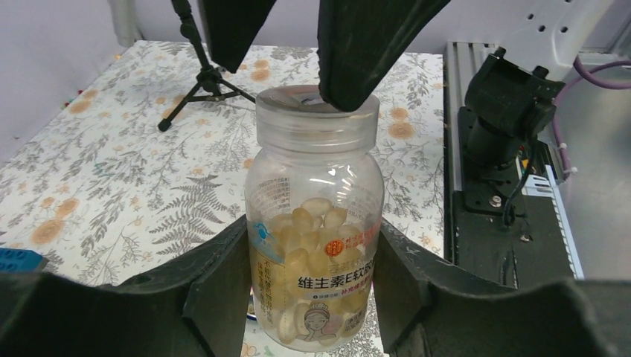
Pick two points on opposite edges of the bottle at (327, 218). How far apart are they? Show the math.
Physical size ≈ 4.6 cm
Opposite edges: (247, 218), (380, 218)
Apparent size = 380 − 247 = 133 px
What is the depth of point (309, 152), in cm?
9.1
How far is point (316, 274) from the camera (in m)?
0.105
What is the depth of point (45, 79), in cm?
60.4
